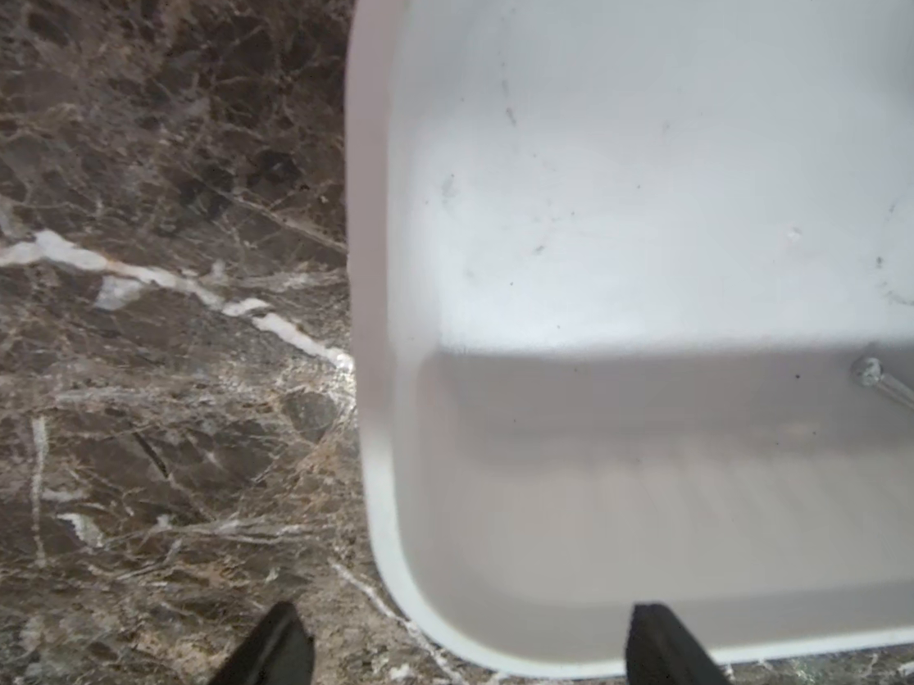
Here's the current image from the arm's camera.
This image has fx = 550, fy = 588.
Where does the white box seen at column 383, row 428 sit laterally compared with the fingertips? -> 1.4 cm left
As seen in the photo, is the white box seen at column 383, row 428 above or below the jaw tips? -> above
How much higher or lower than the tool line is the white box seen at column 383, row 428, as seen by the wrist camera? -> 3.5 cm up
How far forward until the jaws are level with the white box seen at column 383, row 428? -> around 0.8 cm
